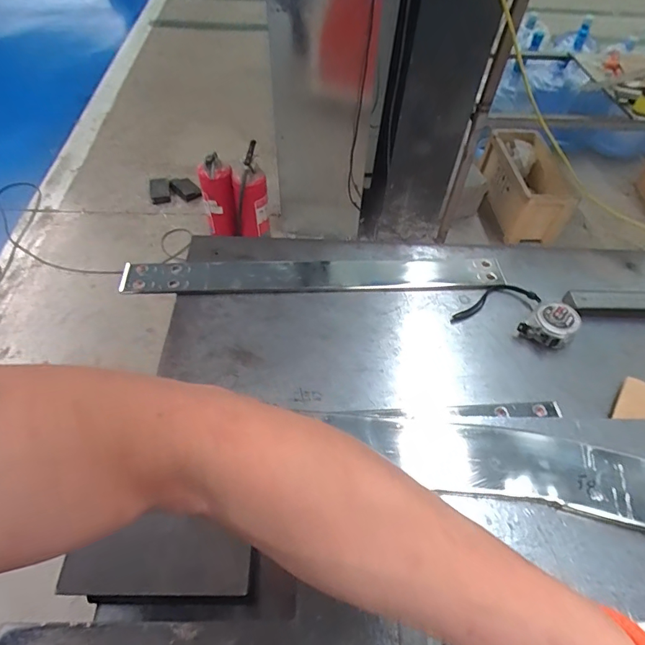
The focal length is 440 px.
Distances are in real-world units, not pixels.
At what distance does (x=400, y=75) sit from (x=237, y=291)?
1154mm

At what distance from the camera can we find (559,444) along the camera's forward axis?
0.369 m

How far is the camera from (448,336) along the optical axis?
61.9cm

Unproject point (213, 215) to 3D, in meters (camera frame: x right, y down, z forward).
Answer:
(-0.425, -0.416, 1.703)

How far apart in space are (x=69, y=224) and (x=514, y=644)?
2.183m

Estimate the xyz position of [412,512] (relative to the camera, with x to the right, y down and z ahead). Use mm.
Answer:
(40, 85, 195)

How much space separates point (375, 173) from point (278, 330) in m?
1.613

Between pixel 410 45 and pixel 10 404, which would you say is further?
pixel 410 45

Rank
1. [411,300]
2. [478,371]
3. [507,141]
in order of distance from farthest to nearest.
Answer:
[507,141]
[411,300]
[478,371]

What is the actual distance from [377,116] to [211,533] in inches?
69.90

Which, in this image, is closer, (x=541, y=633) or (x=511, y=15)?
(x=541, y=633)

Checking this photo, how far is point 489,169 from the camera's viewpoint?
2.240 m

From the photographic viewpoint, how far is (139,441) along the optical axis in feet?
0.625

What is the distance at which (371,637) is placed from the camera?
0.944ft

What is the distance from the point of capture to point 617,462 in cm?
35.9

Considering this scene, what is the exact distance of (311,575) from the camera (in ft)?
0.649

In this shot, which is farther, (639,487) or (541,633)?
(639,487)

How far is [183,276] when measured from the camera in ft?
2.154

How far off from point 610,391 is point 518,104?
7.245 feet

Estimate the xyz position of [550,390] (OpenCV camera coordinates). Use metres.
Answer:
(0.302, 0.090, 0.581)

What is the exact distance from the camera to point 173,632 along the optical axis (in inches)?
11.22

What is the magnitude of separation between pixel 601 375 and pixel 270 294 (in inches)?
18.38

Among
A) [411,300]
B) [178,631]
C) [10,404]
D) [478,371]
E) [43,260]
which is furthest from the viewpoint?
[43,260]
